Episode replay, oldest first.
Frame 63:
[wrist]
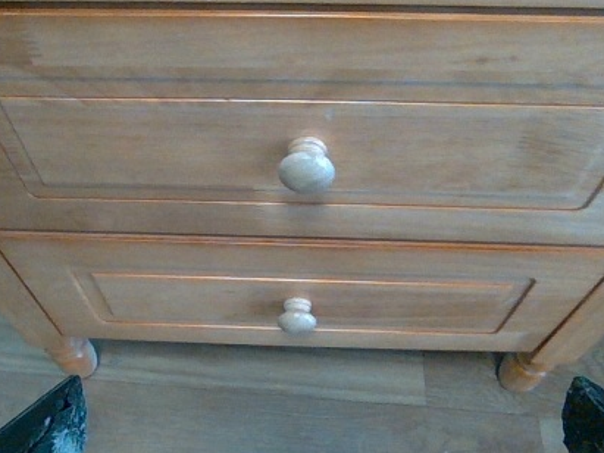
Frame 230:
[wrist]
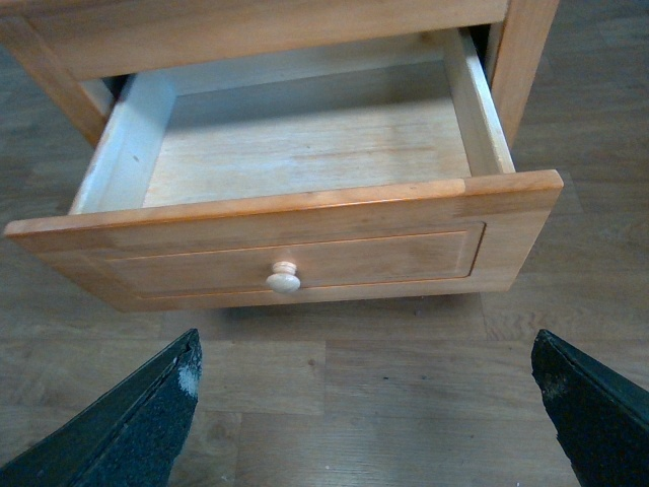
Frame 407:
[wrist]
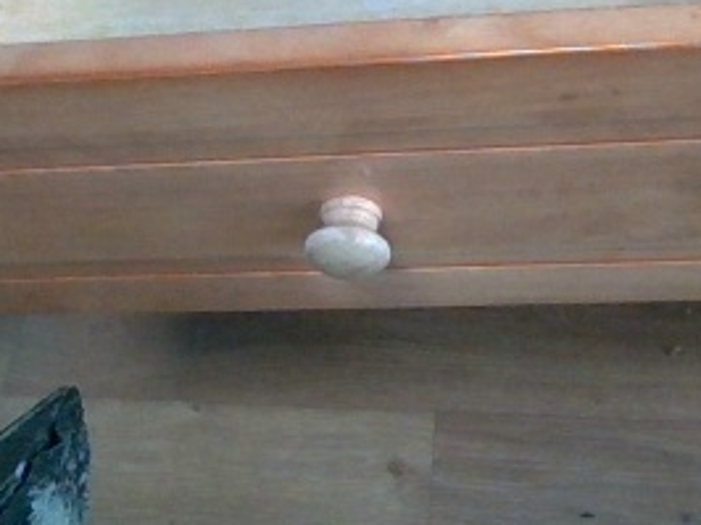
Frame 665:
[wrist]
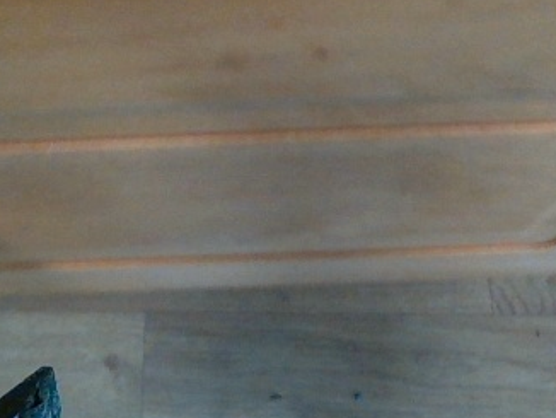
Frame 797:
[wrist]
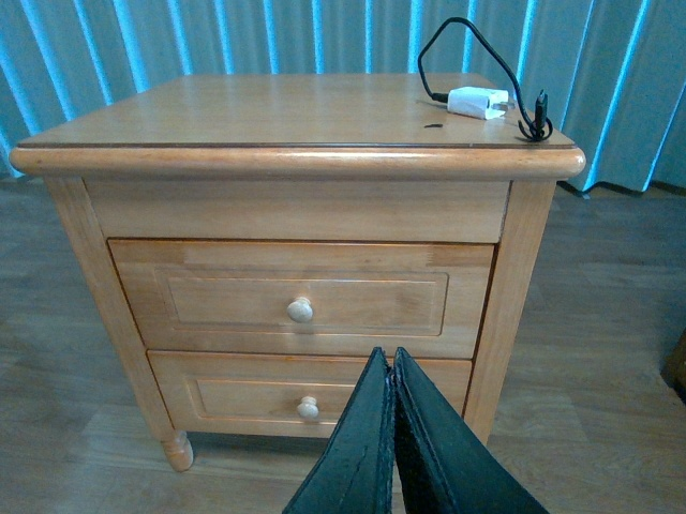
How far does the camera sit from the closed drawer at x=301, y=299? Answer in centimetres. 43 cm
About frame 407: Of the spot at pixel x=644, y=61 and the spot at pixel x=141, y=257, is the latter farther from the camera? yes
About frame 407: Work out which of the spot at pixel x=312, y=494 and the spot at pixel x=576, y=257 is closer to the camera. the spot at pixel x=576, y=257
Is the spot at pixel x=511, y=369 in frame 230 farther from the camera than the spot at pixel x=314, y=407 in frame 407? no
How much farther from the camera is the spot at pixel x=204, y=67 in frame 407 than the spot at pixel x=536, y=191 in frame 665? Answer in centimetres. 12 cm
